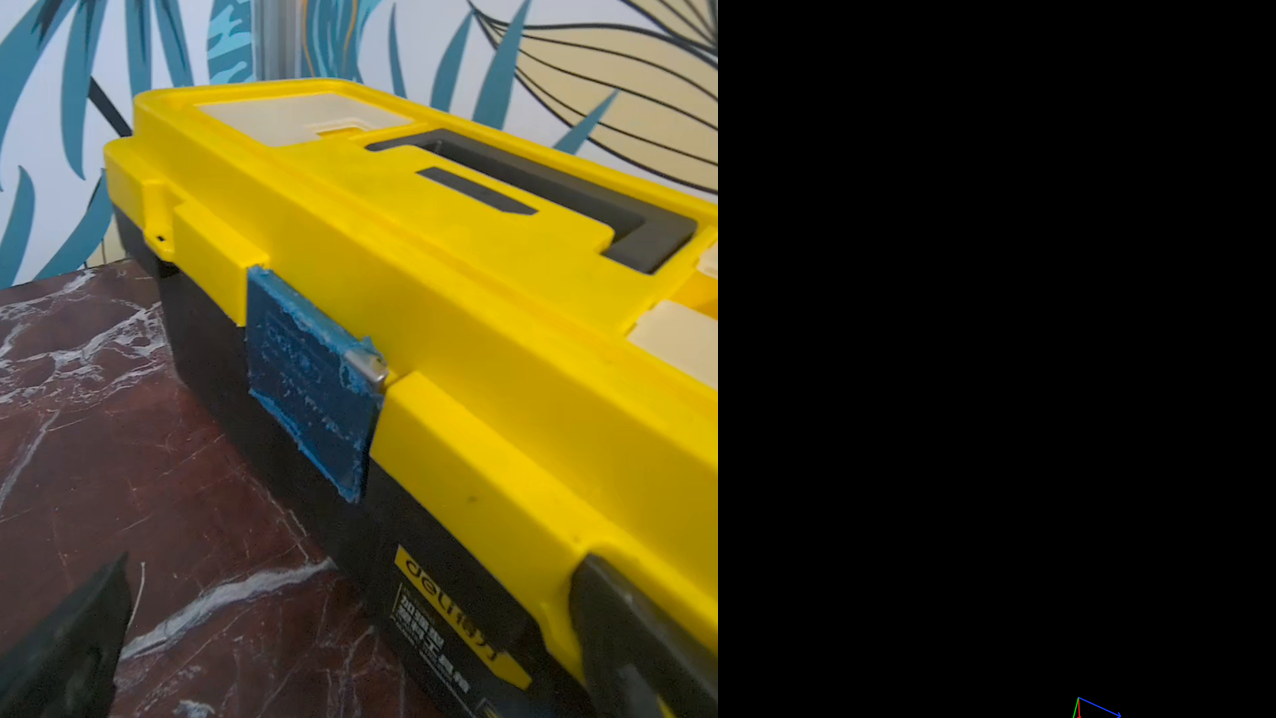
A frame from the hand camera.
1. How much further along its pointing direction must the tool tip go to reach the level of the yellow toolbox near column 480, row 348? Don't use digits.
twenty-three millimetres
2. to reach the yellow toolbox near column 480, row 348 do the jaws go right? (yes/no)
yes
